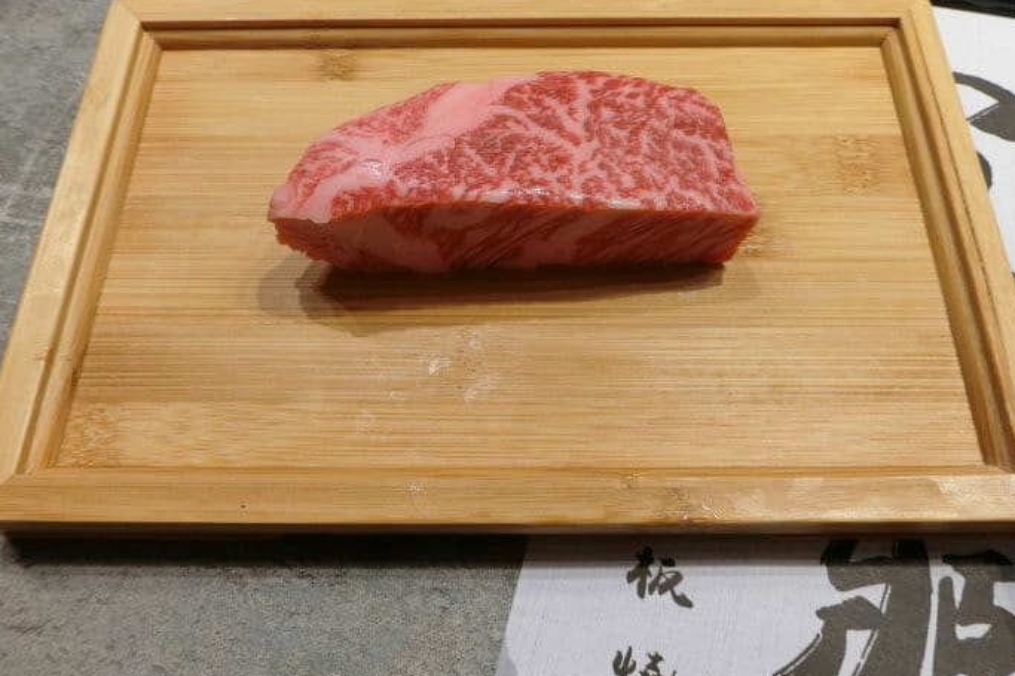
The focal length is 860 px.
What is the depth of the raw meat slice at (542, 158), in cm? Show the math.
Edge pixels: (269, 204), (750, 192)
Actual size ≈ 15.7 cm
Size in the image = √((750 − 269)² + (204 − 192)²) = 481 px
Distance = focal length × actual size / size in the image = 860 × 15.7 / 481 = 28.1 cm
